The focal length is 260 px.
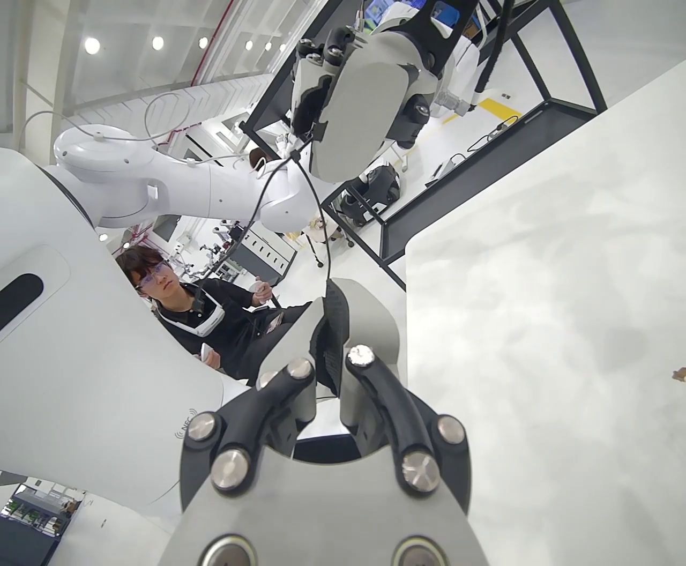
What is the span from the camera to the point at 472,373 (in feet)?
0.961

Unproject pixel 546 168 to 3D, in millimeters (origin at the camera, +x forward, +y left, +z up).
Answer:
(403, -330, 160)

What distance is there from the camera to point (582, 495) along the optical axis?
167 mm

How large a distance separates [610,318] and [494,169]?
0.737m

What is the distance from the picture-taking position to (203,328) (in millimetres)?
982

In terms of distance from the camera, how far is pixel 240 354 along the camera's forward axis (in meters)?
1.073

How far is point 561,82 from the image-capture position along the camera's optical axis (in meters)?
1.360

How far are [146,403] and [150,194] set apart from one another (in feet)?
1.007

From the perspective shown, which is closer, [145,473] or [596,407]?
[596,407]

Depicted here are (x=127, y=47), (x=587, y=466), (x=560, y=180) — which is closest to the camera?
(x=587, y=466)

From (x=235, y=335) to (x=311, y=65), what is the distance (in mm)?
1119

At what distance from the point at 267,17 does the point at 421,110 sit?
18.212ft

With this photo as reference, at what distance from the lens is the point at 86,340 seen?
251mm

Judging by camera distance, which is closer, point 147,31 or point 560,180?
point 560,180

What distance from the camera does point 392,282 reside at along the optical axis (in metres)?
1.543

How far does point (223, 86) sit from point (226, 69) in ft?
1.272

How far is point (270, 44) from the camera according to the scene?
4.390m

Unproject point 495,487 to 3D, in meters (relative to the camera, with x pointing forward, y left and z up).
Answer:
(0.212, -0.134, -0.187)

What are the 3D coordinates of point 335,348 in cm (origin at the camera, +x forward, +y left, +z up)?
(10.1, 0.1, -3.1)

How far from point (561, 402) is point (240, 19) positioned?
5340 mm

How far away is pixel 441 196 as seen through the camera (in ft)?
3.125

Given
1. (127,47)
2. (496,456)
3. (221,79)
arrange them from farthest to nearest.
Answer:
(221,79)
(127,47)
(496,456)

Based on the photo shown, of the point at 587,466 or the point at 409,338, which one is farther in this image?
the point at 409,338
